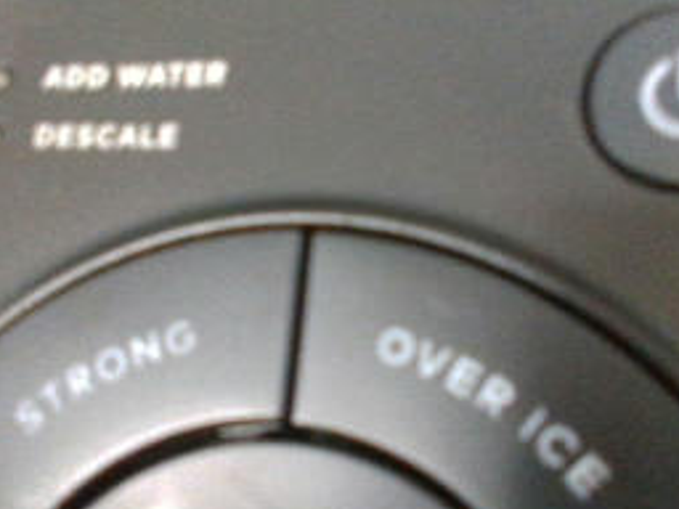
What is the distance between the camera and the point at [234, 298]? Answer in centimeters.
It's 5.4 cm away.
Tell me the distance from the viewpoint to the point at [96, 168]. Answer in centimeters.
I'd say 6.1 cm.
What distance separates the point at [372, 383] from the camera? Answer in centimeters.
5.1 cm from the camera.
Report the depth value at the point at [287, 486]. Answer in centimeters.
5.1 cm or so.
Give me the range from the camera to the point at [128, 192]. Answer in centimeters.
About 5.9 cm.
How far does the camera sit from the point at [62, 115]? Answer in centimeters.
Maybe 6.2 cm.
